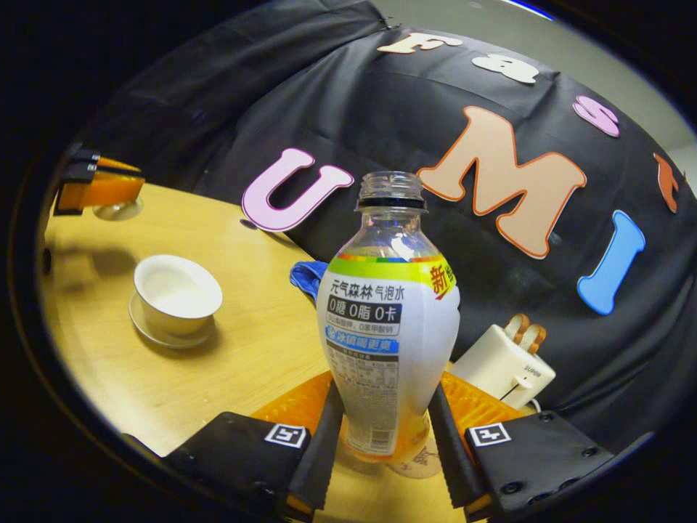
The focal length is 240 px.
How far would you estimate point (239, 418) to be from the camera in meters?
0.067

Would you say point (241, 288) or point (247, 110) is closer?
point (241, 288)

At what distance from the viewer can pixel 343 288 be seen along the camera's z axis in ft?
0.264

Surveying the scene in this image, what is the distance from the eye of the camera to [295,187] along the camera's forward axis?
768 millimetres

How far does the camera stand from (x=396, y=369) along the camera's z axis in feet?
0.247

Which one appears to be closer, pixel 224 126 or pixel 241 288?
pixel 241 288

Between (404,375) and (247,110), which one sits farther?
(247,110)

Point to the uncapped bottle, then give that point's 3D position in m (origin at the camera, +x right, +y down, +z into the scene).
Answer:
(388, 319), at (0.013, 0.021, 0.072)

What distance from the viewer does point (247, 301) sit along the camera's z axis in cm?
32.3

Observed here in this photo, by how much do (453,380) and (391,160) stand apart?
66.9 centimetres

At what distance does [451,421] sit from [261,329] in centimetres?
26.5

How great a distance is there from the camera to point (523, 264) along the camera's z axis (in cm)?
45.1

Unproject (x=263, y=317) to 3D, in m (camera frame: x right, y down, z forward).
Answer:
(-0.122, 0.088, 0.309)

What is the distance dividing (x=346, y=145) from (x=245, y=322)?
2.224 feet

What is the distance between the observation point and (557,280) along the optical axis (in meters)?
0.395

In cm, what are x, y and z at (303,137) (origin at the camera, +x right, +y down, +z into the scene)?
(-18.4, -50.6, 73.6)

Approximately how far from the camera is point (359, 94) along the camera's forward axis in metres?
0.667

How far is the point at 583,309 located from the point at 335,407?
62.6 centimetres
